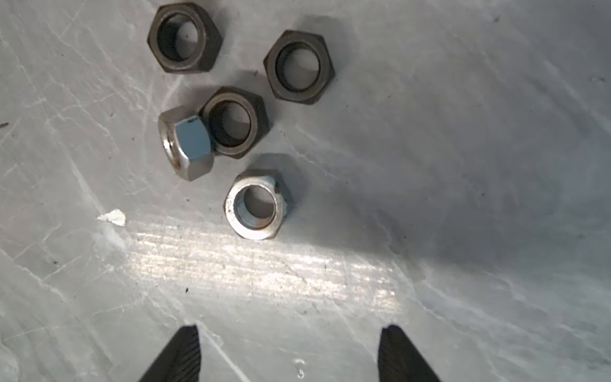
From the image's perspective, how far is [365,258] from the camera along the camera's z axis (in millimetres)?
150

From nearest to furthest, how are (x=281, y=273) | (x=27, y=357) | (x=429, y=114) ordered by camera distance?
(x=429, y=114) < (x=281, y=273) < (x=27, y=357)

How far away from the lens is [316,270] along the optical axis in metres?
0.154

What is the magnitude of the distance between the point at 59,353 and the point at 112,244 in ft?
0.208

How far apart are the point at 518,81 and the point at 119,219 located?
17.1 cm

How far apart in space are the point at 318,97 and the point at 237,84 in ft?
0.118

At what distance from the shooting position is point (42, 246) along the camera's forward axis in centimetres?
16.7

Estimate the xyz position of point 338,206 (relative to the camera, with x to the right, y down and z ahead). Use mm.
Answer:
(13, 5, 146)

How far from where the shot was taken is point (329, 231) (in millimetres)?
149

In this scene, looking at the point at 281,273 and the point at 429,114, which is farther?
the point at 281,273

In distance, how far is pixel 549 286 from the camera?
0.145 m

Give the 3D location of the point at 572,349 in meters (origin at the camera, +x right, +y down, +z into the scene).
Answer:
(0.102, 0.055, 0.150)

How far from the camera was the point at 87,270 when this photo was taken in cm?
16.7

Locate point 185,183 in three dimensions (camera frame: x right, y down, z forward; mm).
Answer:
(-52, -4, 151)

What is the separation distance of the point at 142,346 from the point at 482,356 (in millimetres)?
148

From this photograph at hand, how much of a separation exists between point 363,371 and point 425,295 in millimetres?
41

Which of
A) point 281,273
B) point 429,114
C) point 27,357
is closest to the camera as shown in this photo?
point 429,114

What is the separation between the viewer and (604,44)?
12.2cm

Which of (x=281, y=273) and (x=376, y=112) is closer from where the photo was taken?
(x=376, y=112)

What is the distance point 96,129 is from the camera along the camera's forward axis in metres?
0.150

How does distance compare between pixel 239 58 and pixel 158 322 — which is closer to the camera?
pixel 239 58

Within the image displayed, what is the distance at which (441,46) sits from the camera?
127 millimetres
